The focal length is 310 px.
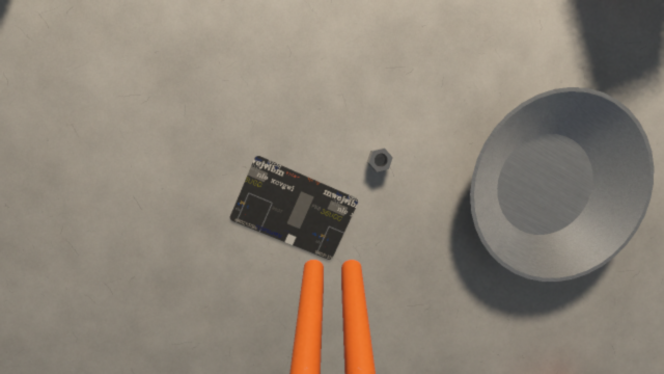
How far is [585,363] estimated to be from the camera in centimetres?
28.2

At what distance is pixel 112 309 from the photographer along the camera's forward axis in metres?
0.236

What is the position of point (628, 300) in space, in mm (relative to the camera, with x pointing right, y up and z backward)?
(266, -102, -276)

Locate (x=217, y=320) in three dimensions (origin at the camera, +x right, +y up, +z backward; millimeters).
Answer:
(-91, -106, -245)

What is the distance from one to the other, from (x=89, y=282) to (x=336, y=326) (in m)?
0.193

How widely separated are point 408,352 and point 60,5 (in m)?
0.364

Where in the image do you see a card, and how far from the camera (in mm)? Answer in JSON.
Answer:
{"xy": [293, 208], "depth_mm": 237}

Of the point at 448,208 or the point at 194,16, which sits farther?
the point at 448,208

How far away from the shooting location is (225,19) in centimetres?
21.5

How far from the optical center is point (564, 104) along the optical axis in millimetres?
228

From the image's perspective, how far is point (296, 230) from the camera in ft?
0.786

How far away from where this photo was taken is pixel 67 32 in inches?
8.17

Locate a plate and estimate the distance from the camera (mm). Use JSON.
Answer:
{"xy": [561, 184], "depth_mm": 250}

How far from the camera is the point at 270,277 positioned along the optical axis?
24.4 centimetres

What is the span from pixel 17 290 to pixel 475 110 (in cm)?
37.1

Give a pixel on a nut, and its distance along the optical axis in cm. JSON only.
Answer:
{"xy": [384, 164], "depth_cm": 23.4}

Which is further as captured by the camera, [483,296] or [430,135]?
[483,296]

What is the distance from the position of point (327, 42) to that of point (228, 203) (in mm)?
139

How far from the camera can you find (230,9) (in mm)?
214
